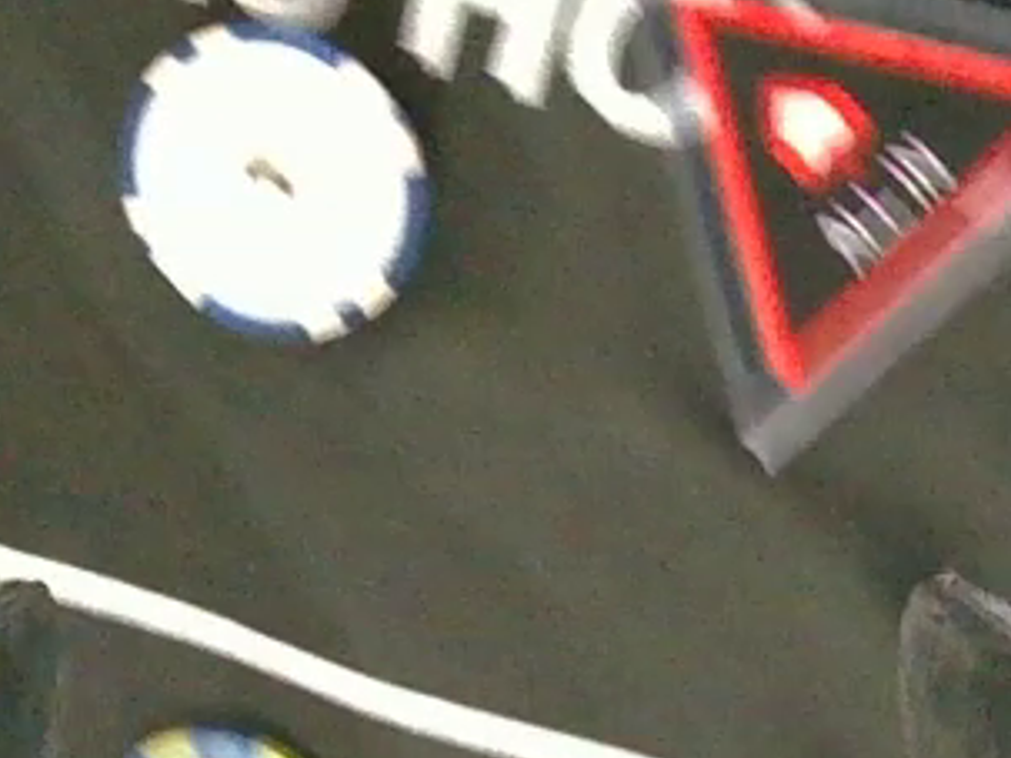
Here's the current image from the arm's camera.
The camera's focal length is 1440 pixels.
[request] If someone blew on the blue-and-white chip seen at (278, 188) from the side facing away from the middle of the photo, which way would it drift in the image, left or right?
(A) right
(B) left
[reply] A
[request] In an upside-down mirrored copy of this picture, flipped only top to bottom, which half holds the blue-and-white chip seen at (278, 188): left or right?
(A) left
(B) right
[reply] A
